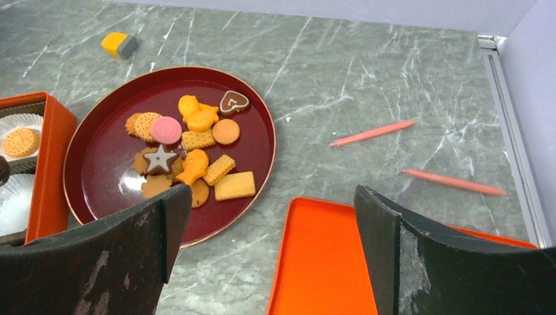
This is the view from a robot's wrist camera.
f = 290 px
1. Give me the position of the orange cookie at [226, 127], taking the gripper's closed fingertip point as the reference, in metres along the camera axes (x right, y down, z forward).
-0.081, -0.062, 0.286
